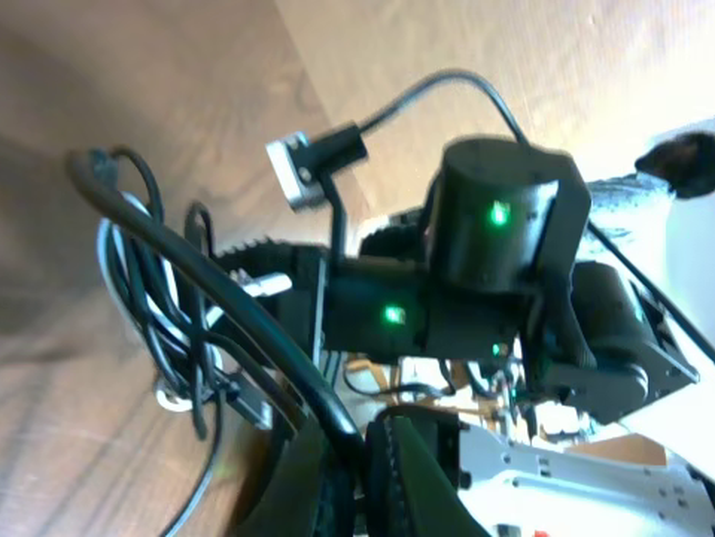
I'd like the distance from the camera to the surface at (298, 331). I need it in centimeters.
About 23.9 cm.
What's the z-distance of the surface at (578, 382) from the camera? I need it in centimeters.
It's 22.6 cm away.
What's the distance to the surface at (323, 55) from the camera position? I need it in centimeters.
About 75.8 cm from the camera.
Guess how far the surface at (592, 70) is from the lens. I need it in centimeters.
Estimated at 71.5 cm.
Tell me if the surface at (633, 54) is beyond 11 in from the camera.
Yes
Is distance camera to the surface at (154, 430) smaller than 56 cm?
Yes
